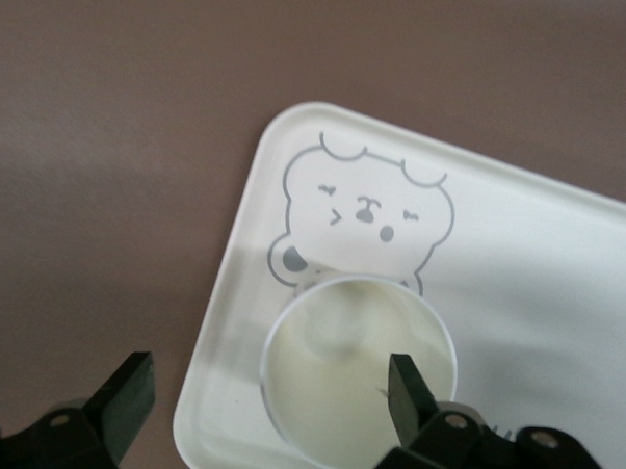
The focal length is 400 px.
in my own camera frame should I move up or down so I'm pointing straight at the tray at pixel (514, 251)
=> Up, toward the tray.
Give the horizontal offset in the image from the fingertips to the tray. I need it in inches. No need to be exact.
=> For the tray: 6 inches to the right.
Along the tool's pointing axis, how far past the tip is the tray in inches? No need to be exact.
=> The tray is 3 inches ahead.
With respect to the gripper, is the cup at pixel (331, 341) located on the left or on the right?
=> Right!
